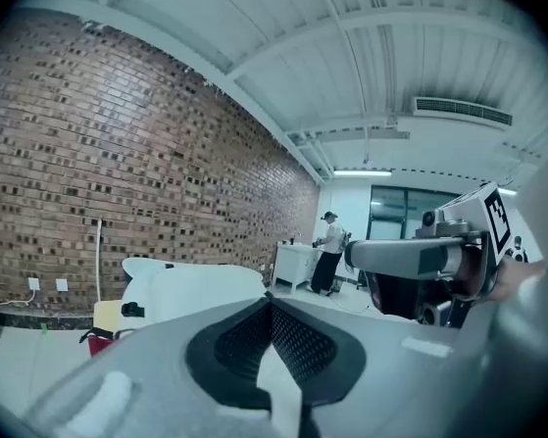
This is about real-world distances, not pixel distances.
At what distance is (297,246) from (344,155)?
90.27 inches

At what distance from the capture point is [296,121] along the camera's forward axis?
7.509ft

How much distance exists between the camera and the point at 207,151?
132.3cm

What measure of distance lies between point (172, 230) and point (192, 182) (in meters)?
0.476

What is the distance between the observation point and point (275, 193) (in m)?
2.380

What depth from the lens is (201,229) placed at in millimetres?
1369

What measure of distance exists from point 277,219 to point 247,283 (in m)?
2.111

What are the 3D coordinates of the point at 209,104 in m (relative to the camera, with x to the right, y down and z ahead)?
(-0.647, -1.192, 1.236)

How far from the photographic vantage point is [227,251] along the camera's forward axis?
167.9cm

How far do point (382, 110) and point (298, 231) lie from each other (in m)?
2.680

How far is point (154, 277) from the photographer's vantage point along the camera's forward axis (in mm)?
286

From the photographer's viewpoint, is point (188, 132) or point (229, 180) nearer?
point (188, 132)

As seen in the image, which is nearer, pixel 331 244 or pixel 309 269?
pixel 331 244

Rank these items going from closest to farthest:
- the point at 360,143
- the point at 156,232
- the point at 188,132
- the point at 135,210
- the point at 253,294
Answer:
1. the point at 253,294
2. the point at 135,210
3. the point at 156,232
4. the point at 188,132
5. the point at 360,143

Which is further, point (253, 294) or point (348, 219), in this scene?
point (348, 219)

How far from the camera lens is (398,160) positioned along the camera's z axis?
2.575 metres

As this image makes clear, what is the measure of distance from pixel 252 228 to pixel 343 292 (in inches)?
83.63

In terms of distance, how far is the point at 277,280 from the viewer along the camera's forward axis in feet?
8.473

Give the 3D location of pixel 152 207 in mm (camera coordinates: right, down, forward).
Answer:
(-966, -106, 973)

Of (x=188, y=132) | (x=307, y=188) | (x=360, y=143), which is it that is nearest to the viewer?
(x=188, y=132)

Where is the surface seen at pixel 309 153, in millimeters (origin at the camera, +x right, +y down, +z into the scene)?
(794, -1477, 3157)

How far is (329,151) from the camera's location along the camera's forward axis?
3040 mm

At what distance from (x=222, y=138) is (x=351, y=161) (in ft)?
9.886
